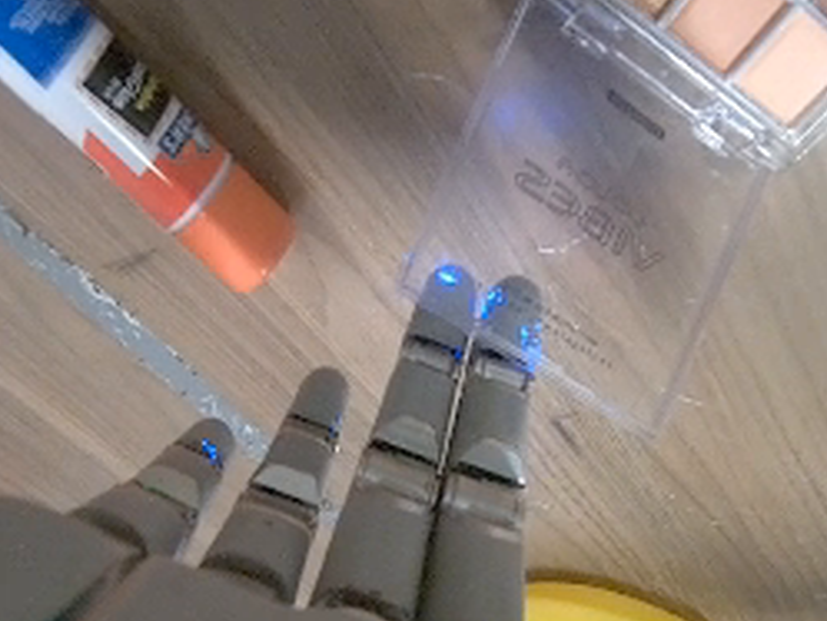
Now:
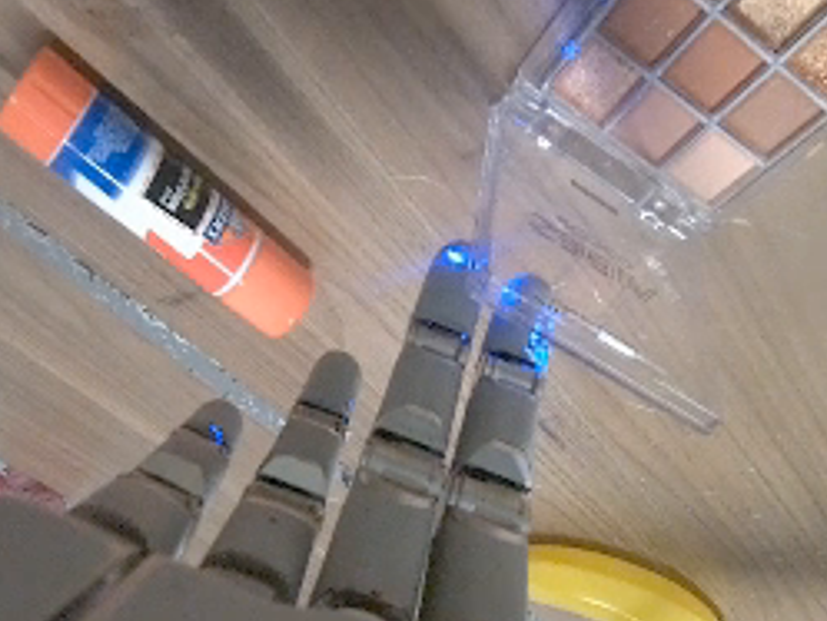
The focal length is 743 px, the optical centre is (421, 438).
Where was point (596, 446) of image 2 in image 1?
[620, 451]
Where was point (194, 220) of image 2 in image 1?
[146, 125]
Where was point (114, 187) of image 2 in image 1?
[44, 71]
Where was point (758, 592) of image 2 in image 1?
out of view
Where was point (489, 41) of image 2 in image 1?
out of view
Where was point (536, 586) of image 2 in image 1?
out of view
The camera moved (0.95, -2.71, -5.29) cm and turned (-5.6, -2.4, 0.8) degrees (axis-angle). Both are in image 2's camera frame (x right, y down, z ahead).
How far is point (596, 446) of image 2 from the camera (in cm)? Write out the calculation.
Same point in image 1: (620, 451)
Lens distortion: small
Corrected for the turn = (620, 451) rotated by (5.6, 2.4, -0.8) degrees = (654, 375)
Disparity in y = 375 − 446 = -71 px
Pixels from centre = 375 − 438 = -63 px
Depth = (focal length × move down − pixels from centre × move ahead) / disparity = (743 × (-2.71) − (-63) × (-5.29)) / (-71) = (-2013.53 − 333.27) / (-71) = -2346.8 / (-71) = 33.1 cm
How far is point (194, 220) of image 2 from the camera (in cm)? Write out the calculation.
Same point in image 1: (146, 125)
Lens distortion: small, but non-square pixels can throw off triangulation
Depth by eye ≈ 23.9 cm
